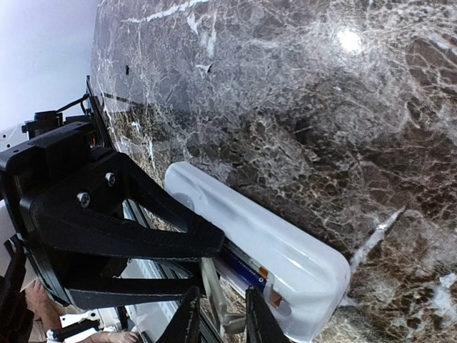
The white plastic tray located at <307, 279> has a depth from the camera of 0.080 m.
